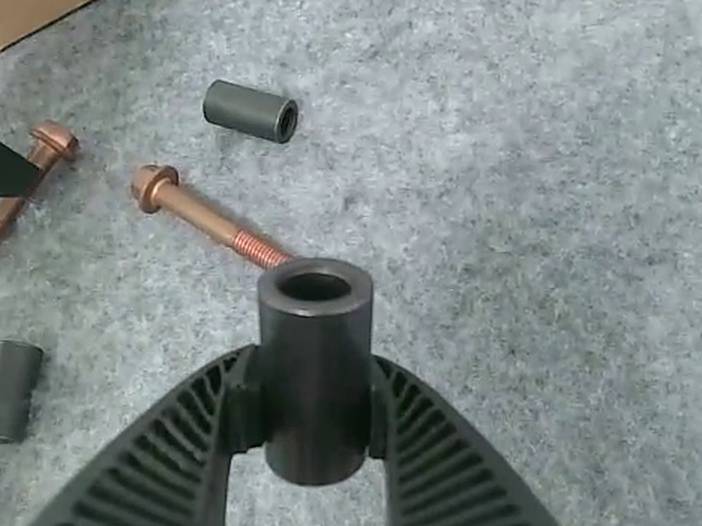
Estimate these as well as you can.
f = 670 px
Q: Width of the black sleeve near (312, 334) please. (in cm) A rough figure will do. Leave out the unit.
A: 2
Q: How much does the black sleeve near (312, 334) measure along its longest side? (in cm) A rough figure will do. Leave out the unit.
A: 4
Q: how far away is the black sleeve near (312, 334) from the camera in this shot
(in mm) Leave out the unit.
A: 112
